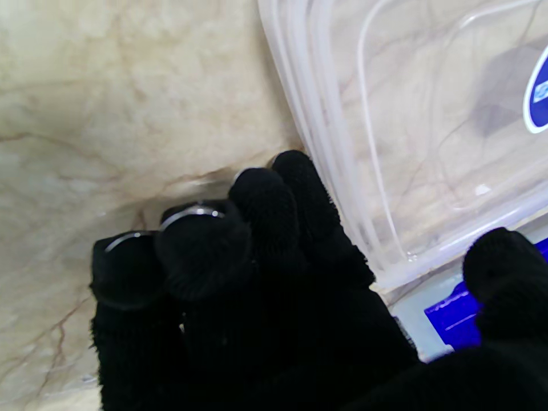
The photo places pixel (507,250) at a depth of 0.09 m.
Going straight from pixel (426,23) to pixel (440,199) covers 0.08 m.
Pixel (537,37) sits 0.11 m from the camera.
Of pixel (212,249) and pixel (440,325), the one farther from the camera is pixel (440,325).
The camera's distance to pixel (440,199) comes out to 0.14 m.
Seen from the camera, pixel (190,326) lies at a depth of 0.08 m.
A string stretched from pixel (440,325) to pixel (212,249) would measure 0.14 m.
The real-world distance between pixel (537,37) and pixel (507,250) is approximately 0.08 m.
